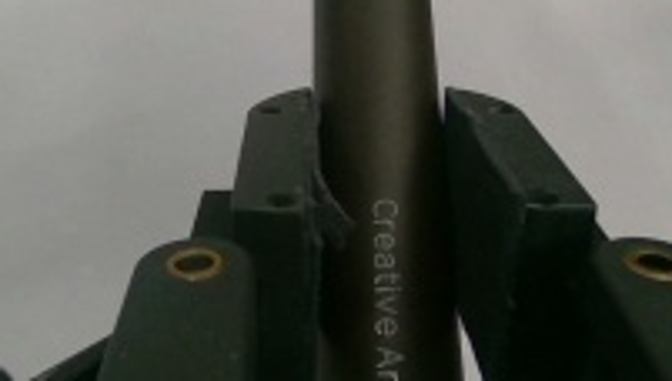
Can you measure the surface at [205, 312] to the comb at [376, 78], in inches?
~1.7 in.

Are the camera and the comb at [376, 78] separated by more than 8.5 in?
No.

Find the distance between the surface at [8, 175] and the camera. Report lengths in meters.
~0.181 m.

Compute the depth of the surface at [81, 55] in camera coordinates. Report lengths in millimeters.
~210 mm.

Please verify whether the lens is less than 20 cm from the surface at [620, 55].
No.

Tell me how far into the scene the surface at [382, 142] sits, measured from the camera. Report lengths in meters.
~0.091 m.

